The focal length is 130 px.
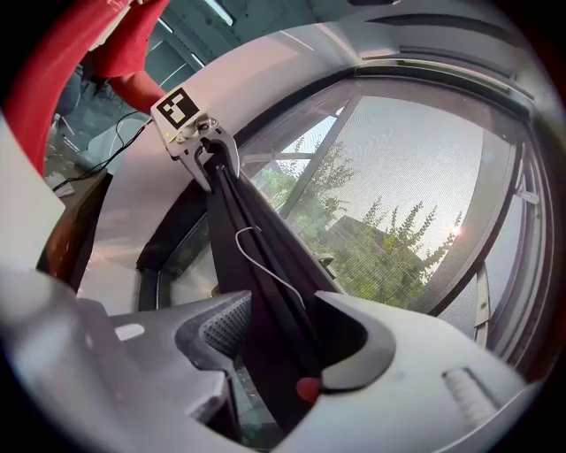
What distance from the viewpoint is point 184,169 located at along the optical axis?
378 millimetres

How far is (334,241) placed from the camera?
1.539 feet

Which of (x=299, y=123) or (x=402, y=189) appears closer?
(x=402, y=189)

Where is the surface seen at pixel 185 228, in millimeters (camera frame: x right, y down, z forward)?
(-404, 3, 499)

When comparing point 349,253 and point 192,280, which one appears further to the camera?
point 192,280

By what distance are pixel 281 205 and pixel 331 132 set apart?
0.419 metres

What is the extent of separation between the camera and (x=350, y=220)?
434mm

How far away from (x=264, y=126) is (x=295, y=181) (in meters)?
0.291

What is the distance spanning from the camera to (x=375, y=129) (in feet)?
1.272

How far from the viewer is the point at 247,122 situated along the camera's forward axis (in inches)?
14.99

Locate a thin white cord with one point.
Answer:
(256, 264)

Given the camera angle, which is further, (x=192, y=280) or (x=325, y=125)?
(x=192, y=280)

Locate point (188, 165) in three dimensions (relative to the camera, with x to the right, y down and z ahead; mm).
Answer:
(-167, -114, 203)

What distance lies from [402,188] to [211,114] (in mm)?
627

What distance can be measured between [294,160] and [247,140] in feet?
0.752

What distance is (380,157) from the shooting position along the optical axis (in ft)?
1.232

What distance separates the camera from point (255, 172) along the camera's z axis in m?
0.500

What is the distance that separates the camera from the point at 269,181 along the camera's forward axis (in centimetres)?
55.6
